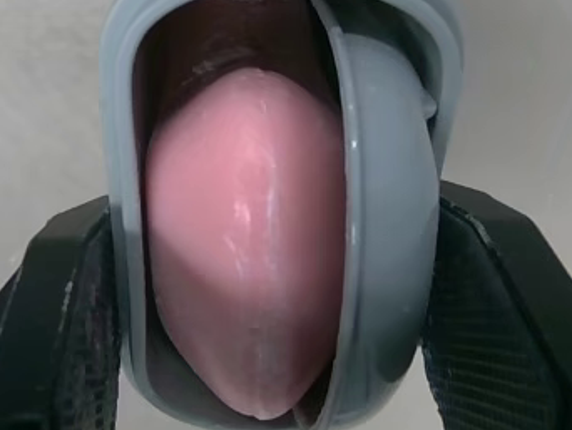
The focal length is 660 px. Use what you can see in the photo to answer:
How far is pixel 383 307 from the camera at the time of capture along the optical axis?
74 millimetres

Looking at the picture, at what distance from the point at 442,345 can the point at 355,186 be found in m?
0.027

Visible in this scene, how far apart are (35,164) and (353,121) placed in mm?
112

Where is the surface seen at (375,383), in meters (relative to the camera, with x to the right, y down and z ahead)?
(0.010, 0.019, 0.080)

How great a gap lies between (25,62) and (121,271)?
0.094 metres

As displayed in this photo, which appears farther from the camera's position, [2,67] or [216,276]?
[2,67]

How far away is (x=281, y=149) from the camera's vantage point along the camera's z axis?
6.8 centimetres

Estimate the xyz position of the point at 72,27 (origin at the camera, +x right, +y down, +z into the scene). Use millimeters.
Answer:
(-51, -45, 149)

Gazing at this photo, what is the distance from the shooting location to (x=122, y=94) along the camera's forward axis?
0.235ft

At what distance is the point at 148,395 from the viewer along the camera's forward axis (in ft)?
0.279

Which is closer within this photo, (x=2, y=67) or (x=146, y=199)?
(x=146, y=199)

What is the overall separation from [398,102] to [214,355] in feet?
0.112

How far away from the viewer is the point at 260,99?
69mm

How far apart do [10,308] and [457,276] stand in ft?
0.161

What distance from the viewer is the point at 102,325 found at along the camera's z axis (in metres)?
0.075

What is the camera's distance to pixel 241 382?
2.91 inches

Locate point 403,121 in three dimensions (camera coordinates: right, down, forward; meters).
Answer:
(0.012, -0.010, 0.070)

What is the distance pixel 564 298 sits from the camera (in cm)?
6.9

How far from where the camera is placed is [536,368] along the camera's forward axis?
6.6 cm

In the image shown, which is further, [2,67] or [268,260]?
[2,67]
